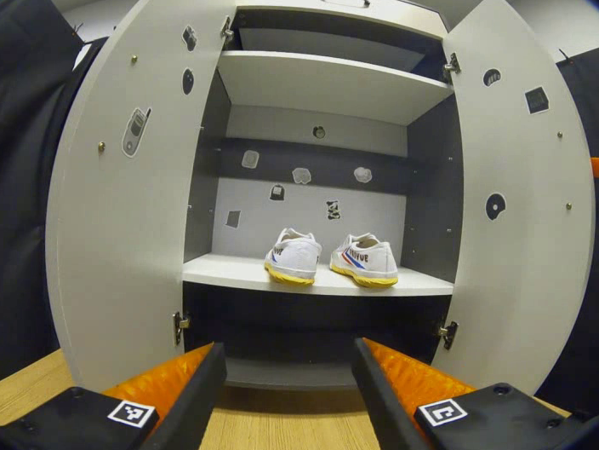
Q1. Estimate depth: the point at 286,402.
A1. Roughly 48.0 cm.

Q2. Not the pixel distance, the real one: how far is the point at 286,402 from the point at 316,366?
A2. Roughly 12.9 cm.

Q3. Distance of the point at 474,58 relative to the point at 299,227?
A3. Roughly 61.3 cm.

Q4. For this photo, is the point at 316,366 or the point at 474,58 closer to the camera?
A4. The point at 474,58.

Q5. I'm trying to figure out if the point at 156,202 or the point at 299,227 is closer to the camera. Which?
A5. The point at 156,202.

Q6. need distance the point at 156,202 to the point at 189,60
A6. Roughly 22.4 cm.

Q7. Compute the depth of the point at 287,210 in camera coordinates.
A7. Roughly 70.5 cm.

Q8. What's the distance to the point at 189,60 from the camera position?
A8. Roughly 28.1 cm.

